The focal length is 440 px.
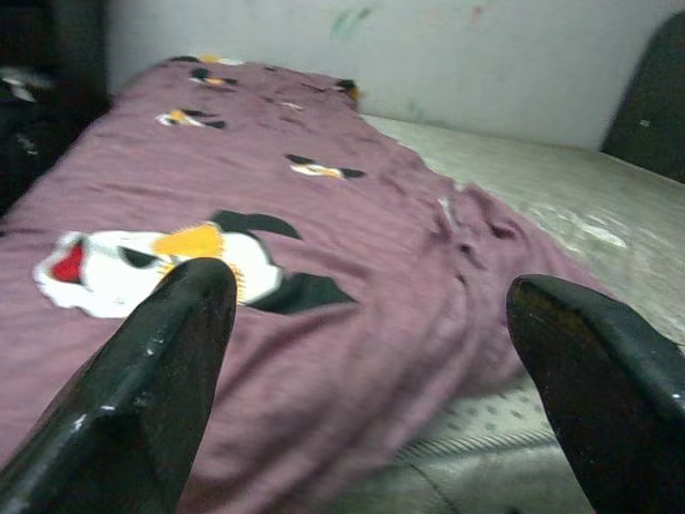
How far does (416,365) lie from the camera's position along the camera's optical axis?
0.841 ft

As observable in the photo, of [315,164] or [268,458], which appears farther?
[315,164]

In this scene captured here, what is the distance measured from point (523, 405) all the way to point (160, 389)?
1.095 feet

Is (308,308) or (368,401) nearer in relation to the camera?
(368,401)

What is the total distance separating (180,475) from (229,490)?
156 mm

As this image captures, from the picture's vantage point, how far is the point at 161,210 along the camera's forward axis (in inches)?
19.11

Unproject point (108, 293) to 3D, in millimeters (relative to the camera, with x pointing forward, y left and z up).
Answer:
(327, 177, -28)

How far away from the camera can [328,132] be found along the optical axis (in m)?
1.010

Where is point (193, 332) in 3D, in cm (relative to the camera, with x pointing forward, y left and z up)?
(7.4, 2.6, -1.3)

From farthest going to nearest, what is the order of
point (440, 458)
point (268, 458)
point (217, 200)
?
point (217, 200)
point (440, 458)
point (268, 458)

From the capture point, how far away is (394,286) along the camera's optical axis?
29.8 centimetres

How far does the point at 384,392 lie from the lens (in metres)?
0.243

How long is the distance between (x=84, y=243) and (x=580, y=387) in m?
0.416

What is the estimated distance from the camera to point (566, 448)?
0.260 feet

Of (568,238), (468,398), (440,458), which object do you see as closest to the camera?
(440,458)

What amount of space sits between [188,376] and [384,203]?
582mm

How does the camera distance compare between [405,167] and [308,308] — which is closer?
[308,308]

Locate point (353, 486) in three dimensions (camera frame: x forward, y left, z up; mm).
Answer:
(243, -5, -128)

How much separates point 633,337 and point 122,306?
0.322m

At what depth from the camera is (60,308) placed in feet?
0.995

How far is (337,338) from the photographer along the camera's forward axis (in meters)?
0.255

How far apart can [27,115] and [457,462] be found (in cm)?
110.7

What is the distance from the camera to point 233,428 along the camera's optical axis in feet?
0.697
